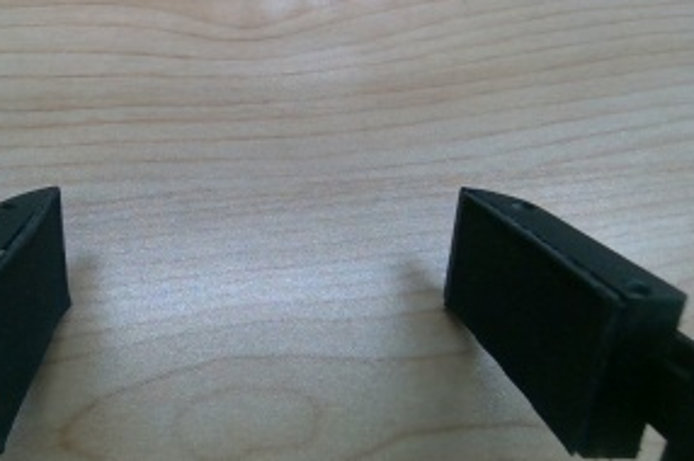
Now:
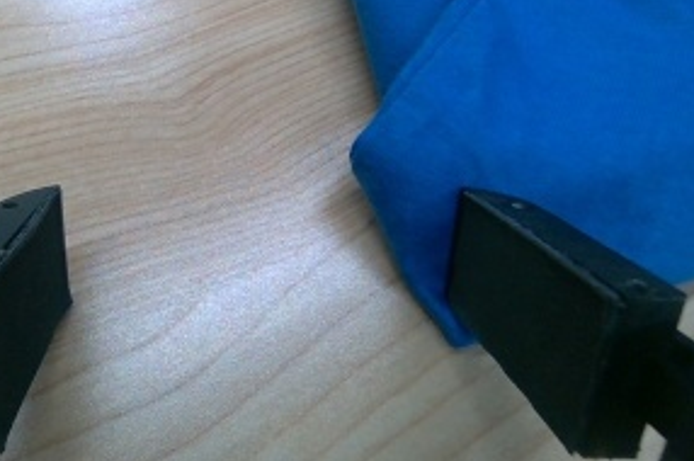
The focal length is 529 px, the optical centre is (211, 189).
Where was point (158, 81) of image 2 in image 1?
out of view
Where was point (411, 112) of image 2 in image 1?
out of view
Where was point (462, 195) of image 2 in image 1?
on the gripper
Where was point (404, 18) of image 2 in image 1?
out of view
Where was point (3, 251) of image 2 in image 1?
on the gripper
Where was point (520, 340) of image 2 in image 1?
on the gripper
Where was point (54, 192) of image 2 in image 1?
on the gripper
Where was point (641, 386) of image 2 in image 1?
on the gripper
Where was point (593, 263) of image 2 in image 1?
on the gripper
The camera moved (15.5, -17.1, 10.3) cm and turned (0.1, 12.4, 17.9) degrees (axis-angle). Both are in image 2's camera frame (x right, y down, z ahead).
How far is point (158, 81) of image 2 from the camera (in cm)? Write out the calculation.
In image 1: out of view, so can't triangulate
Depth ≈ 13.0 cm
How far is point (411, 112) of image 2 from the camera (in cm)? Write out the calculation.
In image 1: out of view, so can't triangulate
Depth ≈ 9.2 cm
